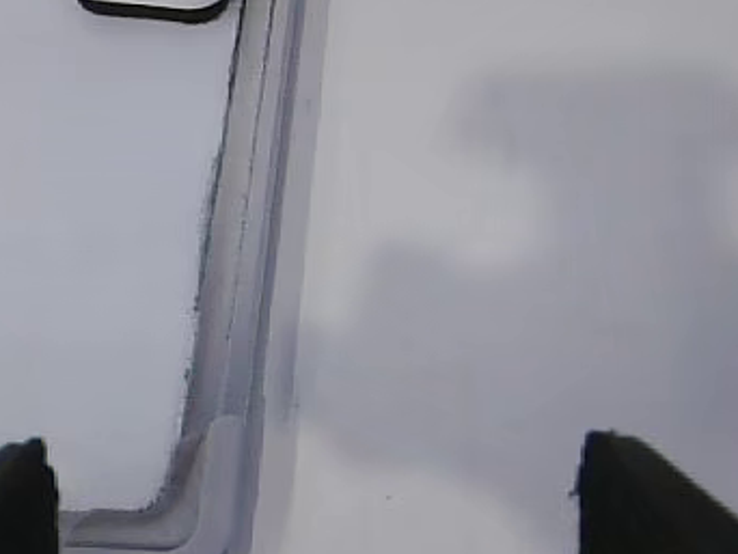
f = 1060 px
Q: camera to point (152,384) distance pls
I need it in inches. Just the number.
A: 12.0
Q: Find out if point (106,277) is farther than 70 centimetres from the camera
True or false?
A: false
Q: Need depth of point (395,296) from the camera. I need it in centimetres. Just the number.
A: 33.3
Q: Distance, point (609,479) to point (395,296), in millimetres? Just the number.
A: 221
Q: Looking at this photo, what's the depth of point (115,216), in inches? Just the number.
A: 13.2
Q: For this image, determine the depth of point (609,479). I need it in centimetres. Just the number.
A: 11.3
